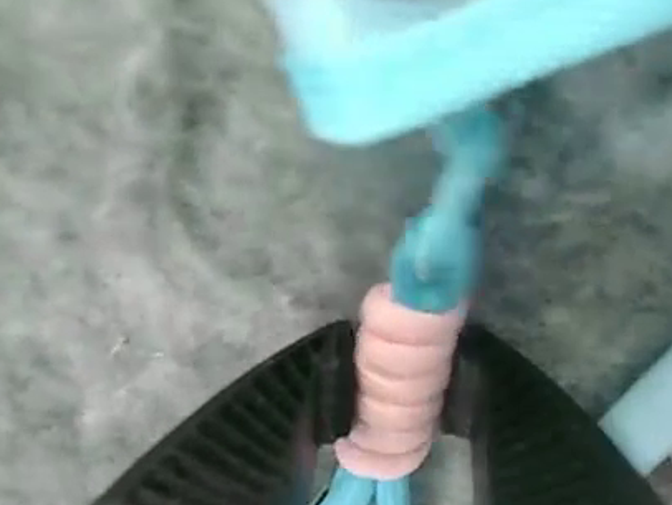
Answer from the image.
Looking through the camera, the surface at [412, 413] is about 11.2 centimeters away.
Depth-wise, of the surface at [499, 76] and the surface at [115, 408], the nearer is the surface at [499, 76].
The estimated depth of the surface at [543, 452] from the camera is 9.4 centimeters.
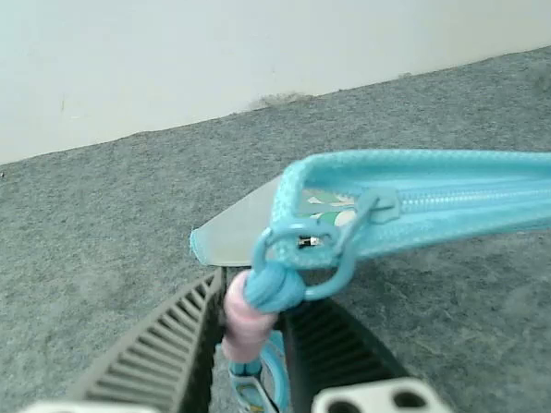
Looking through the camera, the surface at [460, 376] is about 21.9 centimeters away.
Depth-wise, of the surface at [83, 285] and the surface at [518, 88], the nearer is the surface at [83, 285].
The estimated depth of the surface at [6, 154] from the camera is 45.7 centimeters.
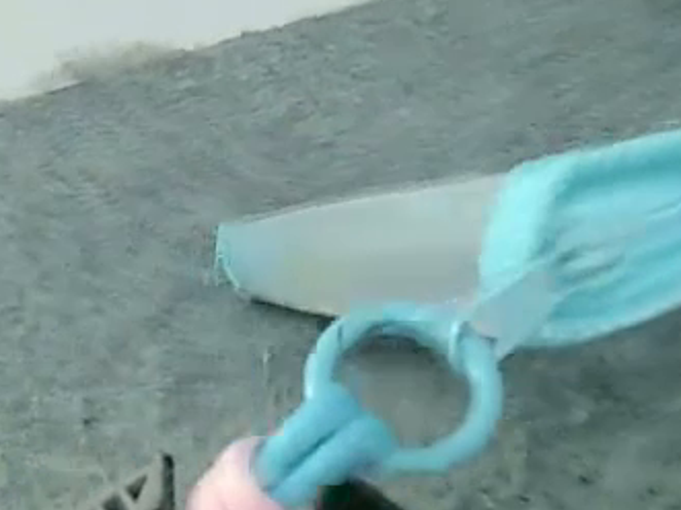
Looking through the camera, the surface at [103, 428] is about 28.5 centimeters away.
Depth-wise, of the surface at [68, 395] and the surface at [649, 124], the nearer is the surface at [68, 395].
The estimated depth of the surface at [422, 42] from the camera is 46.0 centimeters.
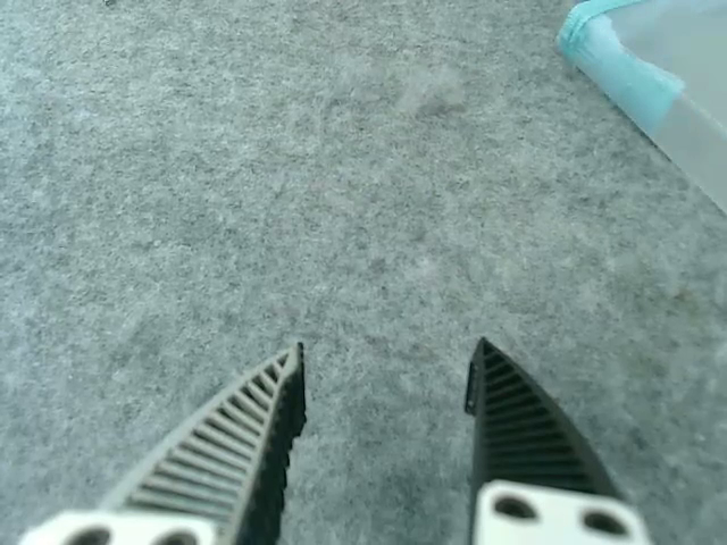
Looking through the camera, the surface at [691, 341] is about 17.6 centimeters away.
Depth-wise, of the surface at [465, 491] and the surface at [356, 147], the nearer is the surface at [465, 491].
The estimated depth of the surface at [715, 215] from the camera is 20.0 centimeters.
